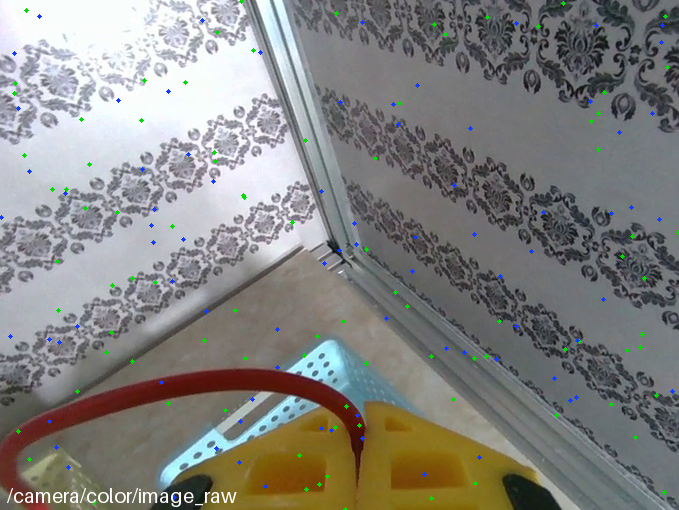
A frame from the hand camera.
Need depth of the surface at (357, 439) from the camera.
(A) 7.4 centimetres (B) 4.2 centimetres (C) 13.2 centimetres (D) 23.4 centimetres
(A)
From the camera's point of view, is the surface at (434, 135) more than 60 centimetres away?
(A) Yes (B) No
(B)
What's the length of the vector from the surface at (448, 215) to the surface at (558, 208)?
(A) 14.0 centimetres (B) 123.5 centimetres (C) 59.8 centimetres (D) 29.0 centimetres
(A)
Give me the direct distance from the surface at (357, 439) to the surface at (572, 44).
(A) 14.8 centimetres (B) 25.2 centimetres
(B)
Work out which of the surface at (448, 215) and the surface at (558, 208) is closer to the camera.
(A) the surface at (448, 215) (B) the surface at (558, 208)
(B)
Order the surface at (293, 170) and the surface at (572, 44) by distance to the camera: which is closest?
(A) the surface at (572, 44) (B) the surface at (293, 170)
(A)
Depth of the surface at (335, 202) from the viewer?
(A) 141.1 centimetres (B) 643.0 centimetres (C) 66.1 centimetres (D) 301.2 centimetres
(C)
